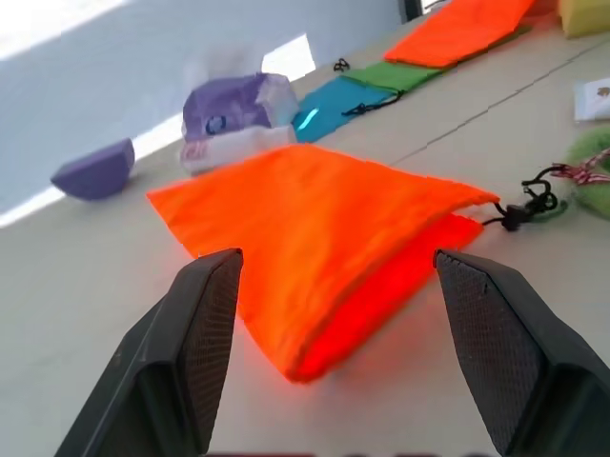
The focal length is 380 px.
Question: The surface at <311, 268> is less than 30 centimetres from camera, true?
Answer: Yep.

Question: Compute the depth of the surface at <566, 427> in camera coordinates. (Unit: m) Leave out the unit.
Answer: 0.061

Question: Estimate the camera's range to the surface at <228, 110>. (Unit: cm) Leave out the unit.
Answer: 43.5

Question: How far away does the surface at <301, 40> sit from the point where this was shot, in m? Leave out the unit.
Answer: 0.832

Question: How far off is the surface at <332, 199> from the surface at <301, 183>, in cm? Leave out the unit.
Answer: 4.9

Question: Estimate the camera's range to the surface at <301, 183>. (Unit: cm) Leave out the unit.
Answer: 25.9

